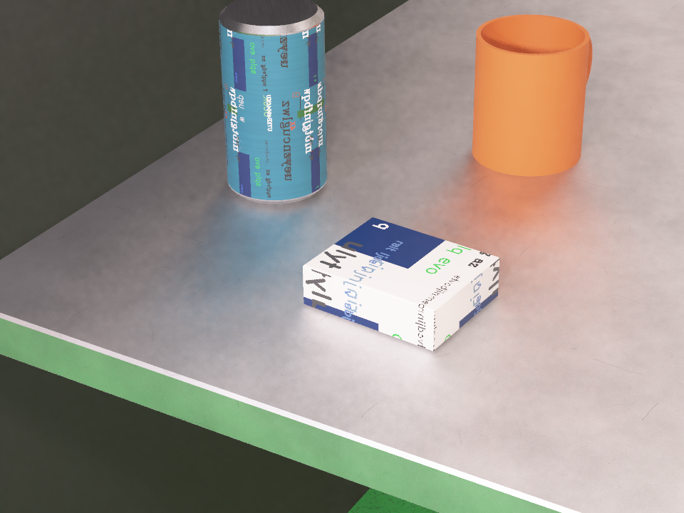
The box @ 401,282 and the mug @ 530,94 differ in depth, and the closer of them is the box.
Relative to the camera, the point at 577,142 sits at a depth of 39.5 in.
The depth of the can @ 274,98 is 36.5 in.
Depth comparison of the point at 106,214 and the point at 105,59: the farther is the point at 105,59.
